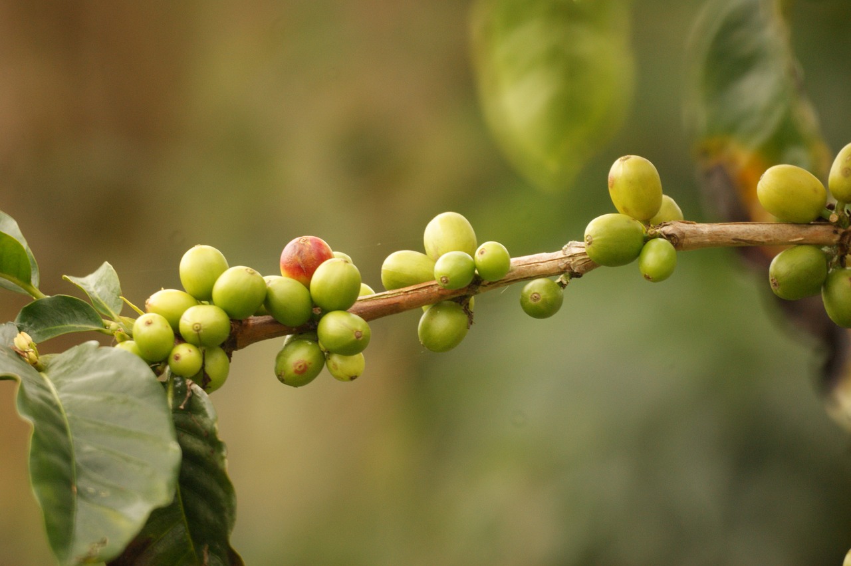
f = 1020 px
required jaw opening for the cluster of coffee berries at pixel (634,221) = 0.022 m
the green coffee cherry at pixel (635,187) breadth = 0.012 m
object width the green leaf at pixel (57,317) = 0.009 m
